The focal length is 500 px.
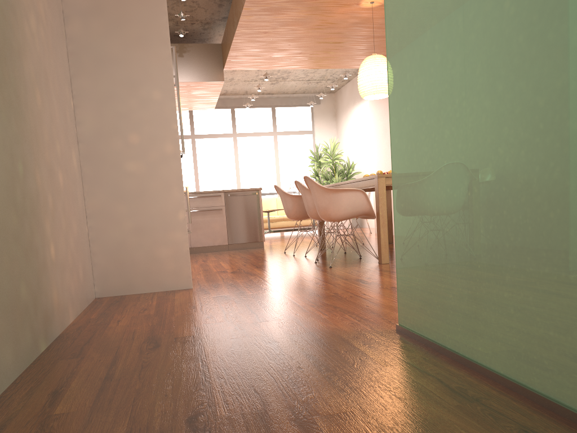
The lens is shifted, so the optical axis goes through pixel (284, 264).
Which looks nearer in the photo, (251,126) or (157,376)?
(157,376)

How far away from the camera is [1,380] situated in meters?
1.74

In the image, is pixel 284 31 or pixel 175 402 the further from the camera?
pixel 284 31

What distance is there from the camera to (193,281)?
4.30 metres

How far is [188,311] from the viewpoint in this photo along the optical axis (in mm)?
2961

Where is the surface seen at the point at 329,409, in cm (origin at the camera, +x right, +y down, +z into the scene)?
(12, 41, 140)

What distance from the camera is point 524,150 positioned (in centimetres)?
132

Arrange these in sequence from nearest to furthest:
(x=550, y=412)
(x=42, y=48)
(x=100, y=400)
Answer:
(x=550, y=412)
(x=100, y=400)
(x=42, y=48)

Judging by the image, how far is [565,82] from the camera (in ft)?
3.80

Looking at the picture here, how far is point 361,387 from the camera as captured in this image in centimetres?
155

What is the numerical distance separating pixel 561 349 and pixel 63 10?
3.75 metres

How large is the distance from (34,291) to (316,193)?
2924 millimetres

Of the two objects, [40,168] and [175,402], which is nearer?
[175,402]

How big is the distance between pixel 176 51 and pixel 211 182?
15.7 feet

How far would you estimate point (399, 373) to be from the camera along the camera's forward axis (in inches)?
64.9

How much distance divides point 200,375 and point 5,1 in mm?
1861

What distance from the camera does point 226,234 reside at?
7.38 meters

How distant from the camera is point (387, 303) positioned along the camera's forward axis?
279 centimetres

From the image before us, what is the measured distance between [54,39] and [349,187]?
10.0ft

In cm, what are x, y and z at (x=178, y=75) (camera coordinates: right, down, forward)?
(-164, -293, 770)

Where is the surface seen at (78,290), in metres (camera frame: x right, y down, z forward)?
(-1.31, 0.16, 3.15)

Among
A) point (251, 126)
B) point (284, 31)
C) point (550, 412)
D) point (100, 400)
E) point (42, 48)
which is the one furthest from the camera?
point (251, 126)

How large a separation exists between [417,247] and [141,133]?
8.24 ft
